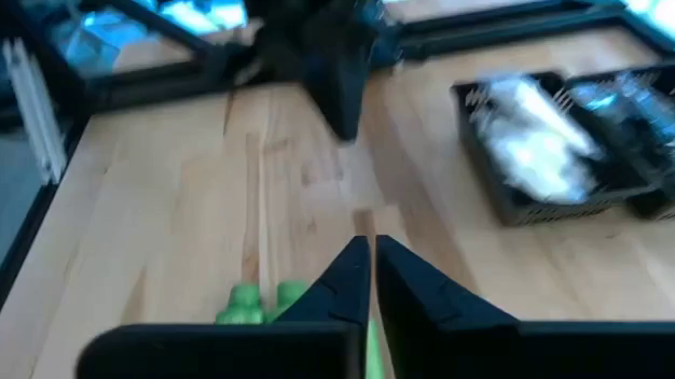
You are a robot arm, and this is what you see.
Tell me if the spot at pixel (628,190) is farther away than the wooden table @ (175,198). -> No.
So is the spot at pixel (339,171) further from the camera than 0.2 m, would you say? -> Yes.
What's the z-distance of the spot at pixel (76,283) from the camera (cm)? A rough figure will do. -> 31 cm.
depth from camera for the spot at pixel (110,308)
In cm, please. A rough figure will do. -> 30 cm.
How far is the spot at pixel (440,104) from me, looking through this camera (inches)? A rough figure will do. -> 16 in.
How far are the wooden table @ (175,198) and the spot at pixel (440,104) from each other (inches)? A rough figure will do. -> 12 in.
